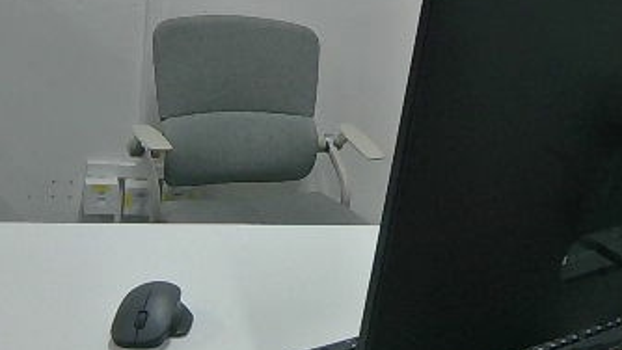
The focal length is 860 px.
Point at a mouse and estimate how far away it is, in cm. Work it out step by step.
Pixel: (149, 315)
Edge pixels: (116, 314), (192, 314)
Span in pixels = 192 - 116 = 76 px
True span ≈ 7.7 cm
Depth = focal length * true span / span in pixels = 860 * 7.7 / 76 = 87.1 cm
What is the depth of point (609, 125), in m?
0.644
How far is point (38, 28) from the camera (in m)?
2.217
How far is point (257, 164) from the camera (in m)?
2.254
